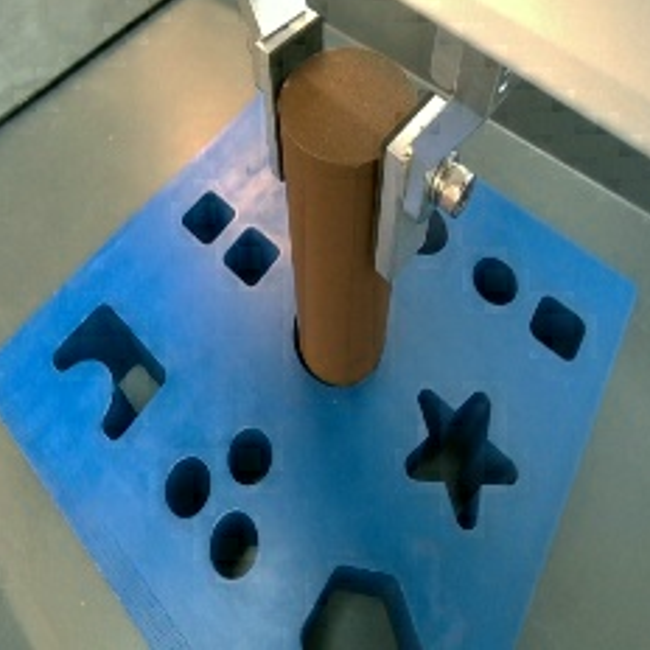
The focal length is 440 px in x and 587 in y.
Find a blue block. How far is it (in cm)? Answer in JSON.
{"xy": [161, 399], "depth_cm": 19.1}
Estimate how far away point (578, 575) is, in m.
0.21
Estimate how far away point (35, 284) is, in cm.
27.7
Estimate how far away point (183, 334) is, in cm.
20.5
